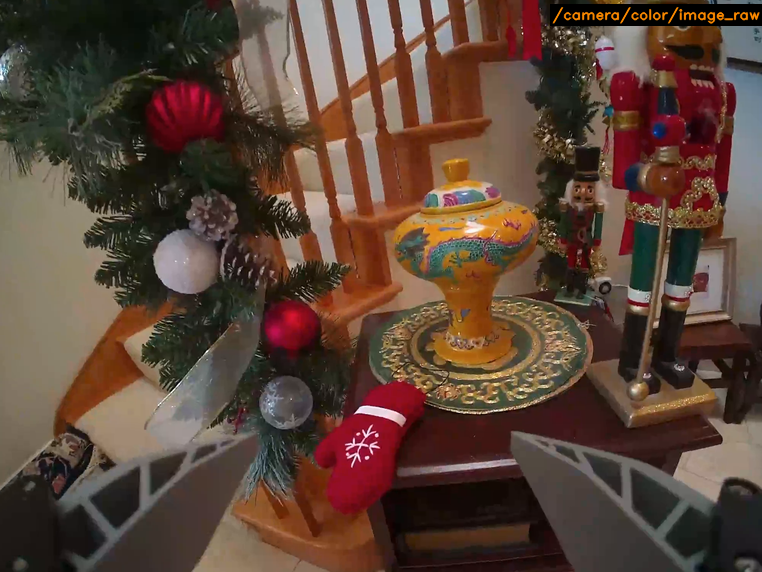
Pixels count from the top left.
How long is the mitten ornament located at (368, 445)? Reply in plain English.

Taking its longest dimension, the mitten ornament located at (368, 445) measures about 12.2 cm.

